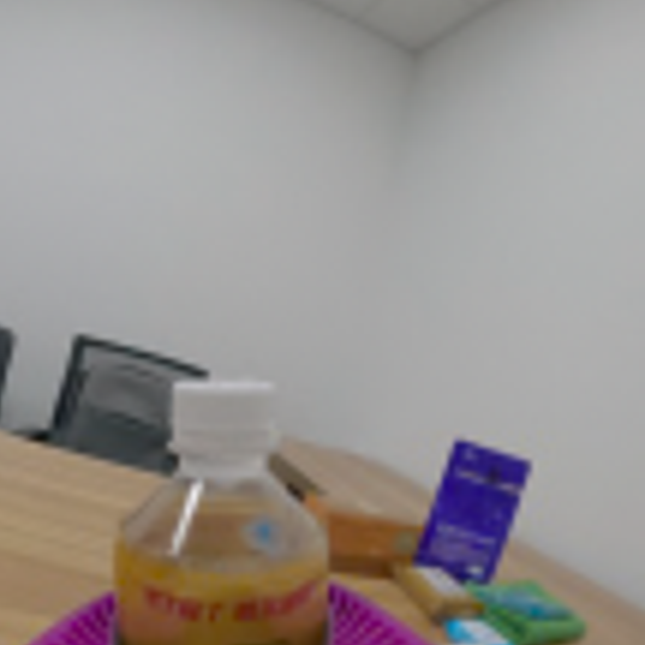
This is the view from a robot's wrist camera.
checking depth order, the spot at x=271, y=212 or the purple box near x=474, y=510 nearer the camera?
Going with the purple box near x=474, y=510.
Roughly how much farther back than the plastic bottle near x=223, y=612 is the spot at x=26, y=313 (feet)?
About 4.8 ft further away.
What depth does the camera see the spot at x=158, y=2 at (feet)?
Roughly 5.8 ft.
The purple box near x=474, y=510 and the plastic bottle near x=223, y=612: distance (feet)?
My estimate is 2.1 ft.
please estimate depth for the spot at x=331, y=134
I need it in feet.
Roughly 6.9 ft.
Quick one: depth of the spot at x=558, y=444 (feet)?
I'd say 3.6 ft.
